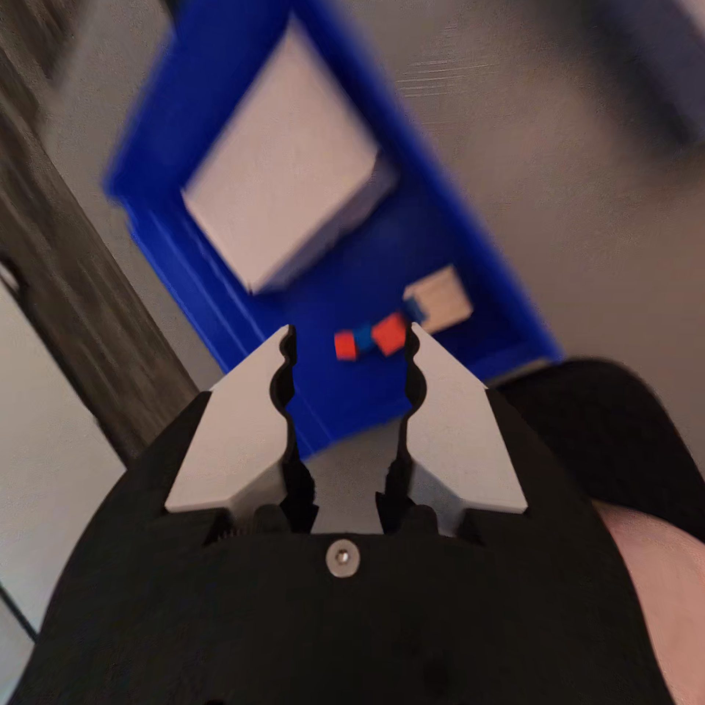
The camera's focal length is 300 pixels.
Between the spot at (68, 526) and the spot at (189, 192), the greater distance from the camera belongs to the spot at (68, 526).
The spot at (443, 0) lies at roughly 7.9 in from the camera.
Measured in 3D, the distance from the spot at (266, 33) to the spot at (443, 0) is 4.8 in.
